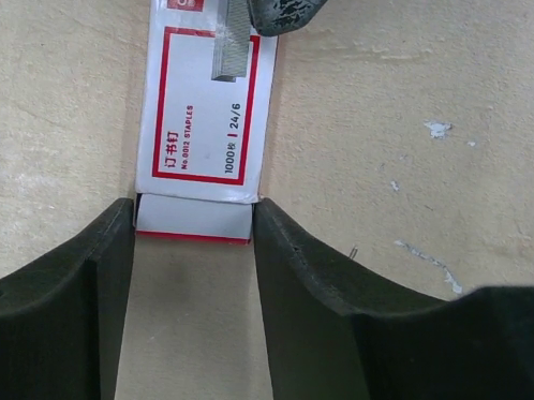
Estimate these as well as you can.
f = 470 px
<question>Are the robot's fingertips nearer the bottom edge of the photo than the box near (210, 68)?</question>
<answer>Yes.</answer>
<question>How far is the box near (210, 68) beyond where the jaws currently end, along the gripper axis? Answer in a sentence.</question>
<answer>For the fingertips to be even with the box near (210, 68), the arm must advance 2.9 cm.</answer>
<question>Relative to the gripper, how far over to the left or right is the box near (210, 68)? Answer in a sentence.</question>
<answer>I need to move sideways to line up with the box near (210, 68), and the move is 0.5 cm right.</answer>
